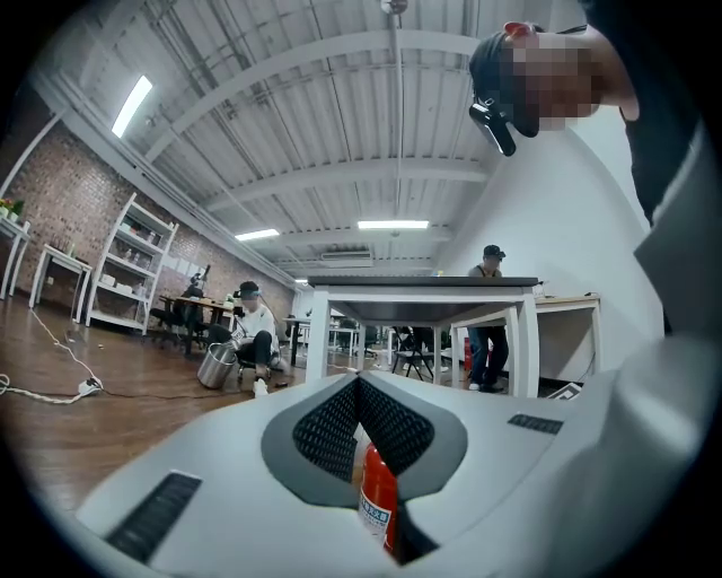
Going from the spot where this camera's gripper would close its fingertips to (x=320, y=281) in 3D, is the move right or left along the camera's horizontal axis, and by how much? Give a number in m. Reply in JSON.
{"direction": "left", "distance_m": 0.130}

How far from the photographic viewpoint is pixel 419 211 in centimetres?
322.6

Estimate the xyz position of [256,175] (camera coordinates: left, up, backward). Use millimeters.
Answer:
(1764, 1912, -2416)

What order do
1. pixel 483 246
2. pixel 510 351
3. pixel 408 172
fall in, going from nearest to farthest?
pixel 510 351 → pixel 408 172 → pixel 483 246

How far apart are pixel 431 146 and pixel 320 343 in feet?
9.181

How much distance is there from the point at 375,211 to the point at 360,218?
0.388 meters

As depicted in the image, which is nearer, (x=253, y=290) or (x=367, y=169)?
(x=253, y=290)

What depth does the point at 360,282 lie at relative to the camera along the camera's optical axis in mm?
536

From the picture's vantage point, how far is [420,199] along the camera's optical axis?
2902 millimetres

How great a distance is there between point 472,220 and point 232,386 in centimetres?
413.8

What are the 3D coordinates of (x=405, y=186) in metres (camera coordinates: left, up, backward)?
(-0.830, 1.703, -2.660)

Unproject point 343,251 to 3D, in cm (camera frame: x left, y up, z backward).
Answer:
(42.1, 99.6, -495.6)

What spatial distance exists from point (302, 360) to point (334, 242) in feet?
8.740

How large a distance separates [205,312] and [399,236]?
15.606ft

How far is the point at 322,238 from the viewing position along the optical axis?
3962 mm

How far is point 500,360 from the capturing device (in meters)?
1.356

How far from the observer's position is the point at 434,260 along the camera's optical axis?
4.991 metres

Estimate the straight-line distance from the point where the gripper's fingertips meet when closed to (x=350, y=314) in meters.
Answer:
1.004

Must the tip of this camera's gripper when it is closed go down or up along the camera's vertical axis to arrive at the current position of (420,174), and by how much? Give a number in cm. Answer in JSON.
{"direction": "up", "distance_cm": 160.9}

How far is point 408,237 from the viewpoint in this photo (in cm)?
374.4

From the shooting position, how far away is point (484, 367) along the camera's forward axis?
1.439m

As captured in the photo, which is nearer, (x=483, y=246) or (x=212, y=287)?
(x=483, y=246)

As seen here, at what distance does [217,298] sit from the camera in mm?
3474

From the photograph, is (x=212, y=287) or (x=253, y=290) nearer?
(x=253, y=290)

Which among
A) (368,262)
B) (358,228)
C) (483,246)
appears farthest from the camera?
(368,262)

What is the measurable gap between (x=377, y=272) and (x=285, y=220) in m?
3.014

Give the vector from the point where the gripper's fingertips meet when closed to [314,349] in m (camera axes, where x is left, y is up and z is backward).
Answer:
(0.144, -0.148, -0.392)
